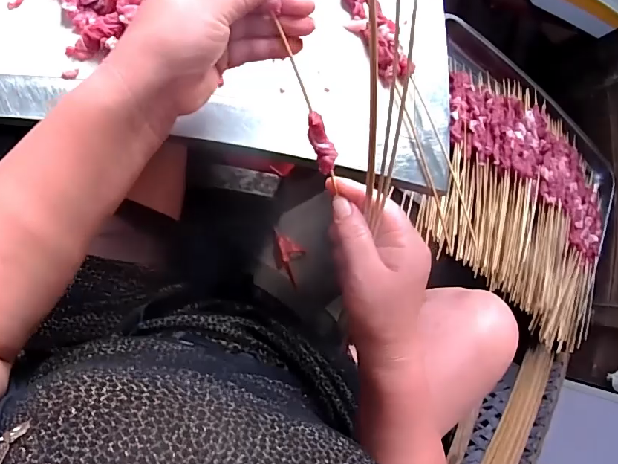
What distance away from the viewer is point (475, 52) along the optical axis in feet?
2.513

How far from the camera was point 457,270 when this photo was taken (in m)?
0.609

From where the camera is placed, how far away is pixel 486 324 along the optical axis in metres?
0.456

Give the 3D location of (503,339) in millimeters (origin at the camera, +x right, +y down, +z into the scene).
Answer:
(220, 108, 460)

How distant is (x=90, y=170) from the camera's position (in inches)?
9.03

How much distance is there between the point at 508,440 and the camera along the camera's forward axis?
2.379 ft

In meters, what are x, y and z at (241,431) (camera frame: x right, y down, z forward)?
(-0.032, 0.109, 0.232)

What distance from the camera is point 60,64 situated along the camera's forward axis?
0.308m

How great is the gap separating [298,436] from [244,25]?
0.259m

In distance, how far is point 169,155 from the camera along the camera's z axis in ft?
1.318

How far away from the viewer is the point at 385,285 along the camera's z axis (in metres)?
0.301

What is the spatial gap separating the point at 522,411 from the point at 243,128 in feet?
2.367

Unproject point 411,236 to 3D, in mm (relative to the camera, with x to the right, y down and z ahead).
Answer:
(72, 2, 315)

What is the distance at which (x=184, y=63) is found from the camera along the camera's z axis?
0.229m
